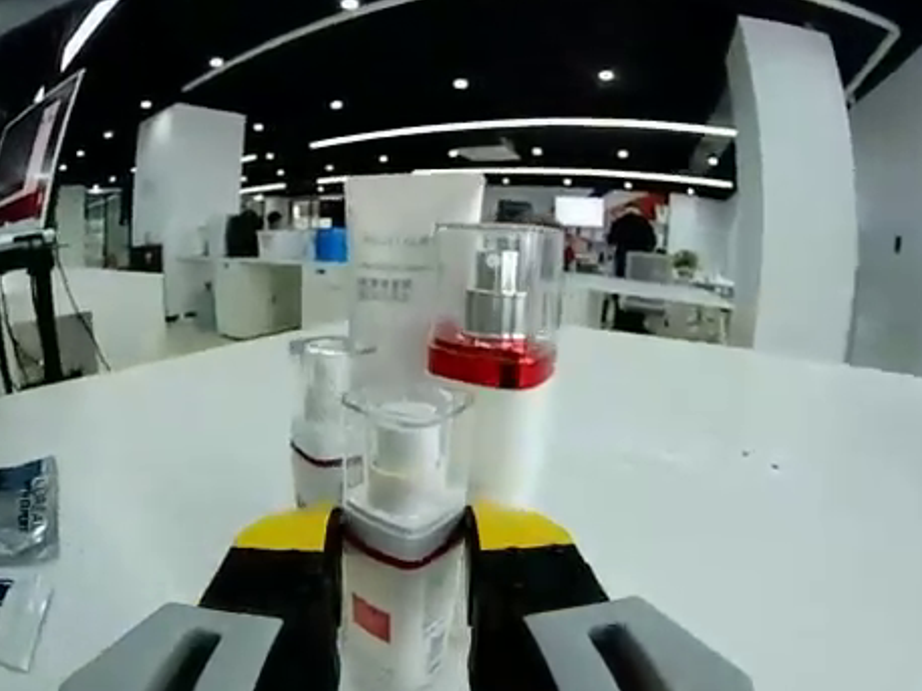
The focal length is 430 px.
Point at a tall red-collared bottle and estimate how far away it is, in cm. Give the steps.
Position in the image: (494, 331)
Endpoints: (427, 357), (554, 368)
Apparent size = √((554 − 427)² + (368 − 357)²) = 127 px
True size ≈ 3.9 cm
Depth = focal length × true size / apparent size = 430 × 3.9 / 127 = 13.2 cm
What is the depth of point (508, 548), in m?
0.087
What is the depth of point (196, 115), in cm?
403.6
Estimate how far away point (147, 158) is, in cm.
407.6
